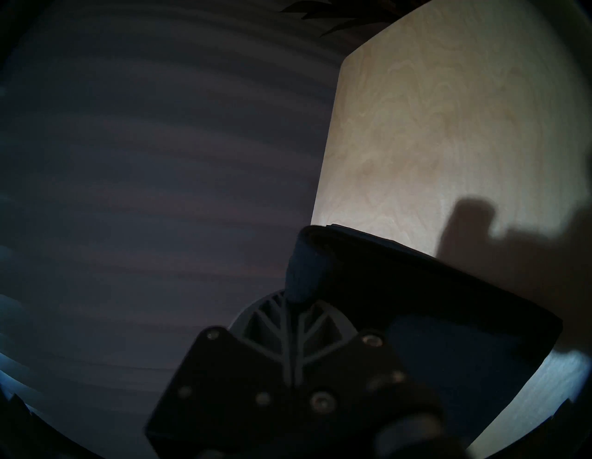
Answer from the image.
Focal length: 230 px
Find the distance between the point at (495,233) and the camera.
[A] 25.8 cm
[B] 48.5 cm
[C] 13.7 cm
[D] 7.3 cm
[C]

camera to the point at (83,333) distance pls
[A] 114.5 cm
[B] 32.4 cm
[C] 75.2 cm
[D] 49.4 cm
[C]

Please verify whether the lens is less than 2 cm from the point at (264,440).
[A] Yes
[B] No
[B]

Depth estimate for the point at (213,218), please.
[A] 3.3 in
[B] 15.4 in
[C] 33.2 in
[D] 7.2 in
[C]

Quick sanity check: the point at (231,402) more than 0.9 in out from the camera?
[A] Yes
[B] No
[A]

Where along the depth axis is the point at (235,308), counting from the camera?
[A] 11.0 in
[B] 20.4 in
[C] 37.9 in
[C]

